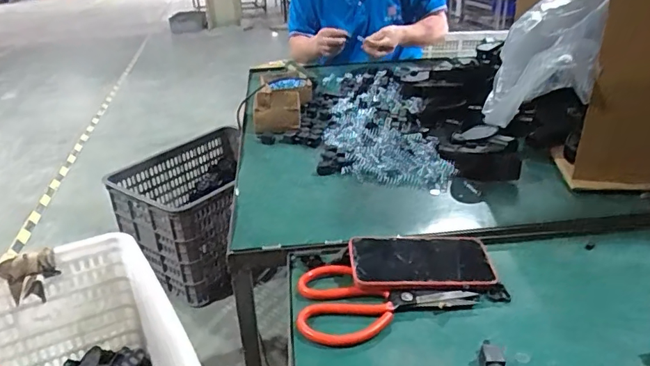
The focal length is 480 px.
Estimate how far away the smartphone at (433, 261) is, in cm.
55.1
